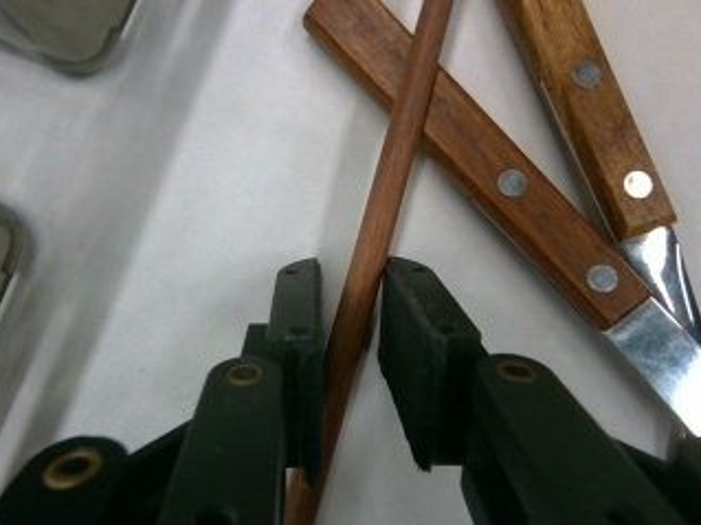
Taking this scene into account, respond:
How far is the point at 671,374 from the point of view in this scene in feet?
0.349

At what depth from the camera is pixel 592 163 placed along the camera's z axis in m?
0.109

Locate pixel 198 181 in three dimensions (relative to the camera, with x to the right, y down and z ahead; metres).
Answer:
(-0.037, -0.020, 0.113)

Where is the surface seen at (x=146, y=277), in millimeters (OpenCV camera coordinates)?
(-49, 4, 110)

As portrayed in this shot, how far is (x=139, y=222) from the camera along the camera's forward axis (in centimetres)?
11.1

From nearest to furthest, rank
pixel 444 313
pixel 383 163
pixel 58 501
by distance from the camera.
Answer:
1. pixel 58 501
2. pixel 444 313
3. pixel 383 163

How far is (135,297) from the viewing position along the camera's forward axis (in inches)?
4.29

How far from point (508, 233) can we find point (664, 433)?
0.060 meters

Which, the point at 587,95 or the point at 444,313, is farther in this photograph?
the point at 587,95

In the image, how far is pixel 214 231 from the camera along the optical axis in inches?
4.41

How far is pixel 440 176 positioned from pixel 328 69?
38 mm

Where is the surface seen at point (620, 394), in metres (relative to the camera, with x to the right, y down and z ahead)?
(0.062, 0.031, 0.116)

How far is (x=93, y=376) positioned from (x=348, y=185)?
7.5 centimetres

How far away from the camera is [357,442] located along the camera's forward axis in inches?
4.32

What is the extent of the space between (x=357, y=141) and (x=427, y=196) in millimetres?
22

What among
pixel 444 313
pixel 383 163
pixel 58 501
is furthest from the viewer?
pixel 383 163

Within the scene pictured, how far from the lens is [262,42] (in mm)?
118

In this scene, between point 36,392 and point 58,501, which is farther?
point 36,392

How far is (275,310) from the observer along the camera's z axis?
0.078 meters

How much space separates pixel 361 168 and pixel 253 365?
64 millimetres

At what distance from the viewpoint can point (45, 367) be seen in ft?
0.347

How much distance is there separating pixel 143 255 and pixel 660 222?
0.115 metres

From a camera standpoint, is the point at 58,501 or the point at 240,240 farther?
the point at 240,240
